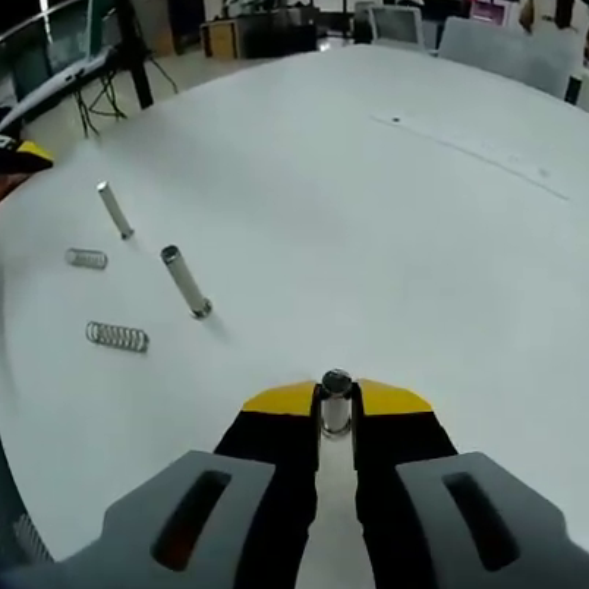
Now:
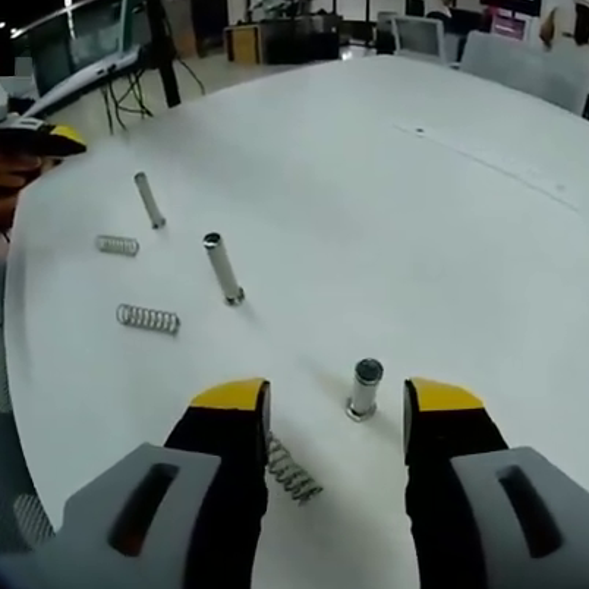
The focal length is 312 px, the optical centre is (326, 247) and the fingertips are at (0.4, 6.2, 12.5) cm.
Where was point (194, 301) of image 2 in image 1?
[161, 315]
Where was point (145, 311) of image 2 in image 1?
[114, 328]
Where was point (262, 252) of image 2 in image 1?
[230, 259]
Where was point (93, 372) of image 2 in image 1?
[69, 392]
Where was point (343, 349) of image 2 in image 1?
[315, 358]
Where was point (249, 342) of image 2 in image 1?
[219, 355]
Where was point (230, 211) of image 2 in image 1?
[198, 217]
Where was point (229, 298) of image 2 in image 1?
[195, 311]
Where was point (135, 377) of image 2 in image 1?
[108, 396]
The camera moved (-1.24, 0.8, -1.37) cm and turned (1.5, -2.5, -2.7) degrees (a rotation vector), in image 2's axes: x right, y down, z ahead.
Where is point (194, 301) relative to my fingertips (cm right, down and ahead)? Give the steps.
In image 1: (161, 315)
Lens distortion: too large to triangulate
Depth ≈ 21.2 cm
Right of the camera ≈ -9.7 cm
Down from the camera ≈ 3.9 cm
Offset = (right, down, depth) − fingertips = (-9.7, 3.9, 21.2) − (0.4, 6.2, 12.5) = (-10.1, -2.3, 8.7) cm
Between the fingers? no
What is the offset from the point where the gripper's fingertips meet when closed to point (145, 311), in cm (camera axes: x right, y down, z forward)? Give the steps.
In image 1: (114, 328)
Lens distortion: too large to triangulate
Depth ≈ 19.8 cm
Right of the camera ≈ -13.3 cm
Down from the camera ≈ 4.7 cm
Offset = (right, down, depth) − fingertips = (-13.3, 4.7, 19.8) − (0.4, 6.2, 12.5) = (-13.7, -1.5, 7.3) cm
Between the fingers? no
